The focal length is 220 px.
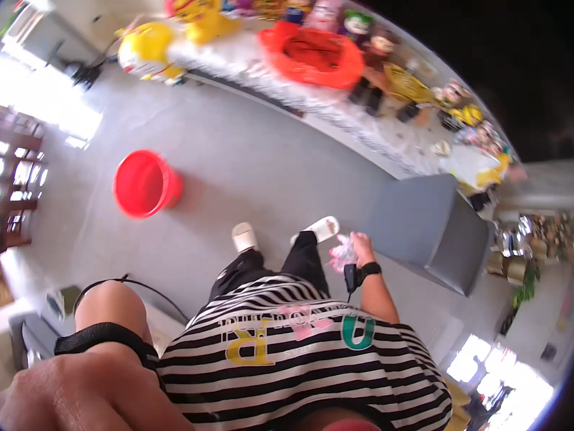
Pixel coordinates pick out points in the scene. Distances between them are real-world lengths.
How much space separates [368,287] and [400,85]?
2.689 feet

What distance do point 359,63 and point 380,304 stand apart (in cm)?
76.4

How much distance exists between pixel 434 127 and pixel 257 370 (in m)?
1.192

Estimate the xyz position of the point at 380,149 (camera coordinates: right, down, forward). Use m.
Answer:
(0.430, -0.294, 0.915)

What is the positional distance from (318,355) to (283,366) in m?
0.036

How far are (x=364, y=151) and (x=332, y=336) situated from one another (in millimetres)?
980

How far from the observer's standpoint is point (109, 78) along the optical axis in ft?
3.317

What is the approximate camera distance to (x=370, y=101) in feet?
2.611

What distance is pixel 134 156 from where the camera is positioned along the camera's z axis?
0.820m

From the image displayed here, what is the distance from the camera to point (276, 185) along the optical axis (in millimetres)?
1206

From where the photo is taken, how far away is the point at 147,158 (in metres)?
0.827

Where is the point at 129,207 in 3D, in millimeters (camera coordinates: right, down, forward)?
(-699, -36, 804)

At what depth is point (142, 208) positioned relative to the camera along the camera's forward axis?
32.05 inches

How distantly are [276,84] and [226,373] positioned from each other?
0.876 meters

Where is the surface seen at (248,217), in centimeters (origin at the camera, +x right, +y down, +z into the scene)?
(-20.6, 1.0, 118.4)

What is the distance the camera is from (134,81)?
1037 mm

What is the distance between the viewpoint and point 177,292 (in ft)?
3.636

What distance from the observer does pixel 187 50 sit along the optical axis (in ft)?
2.345
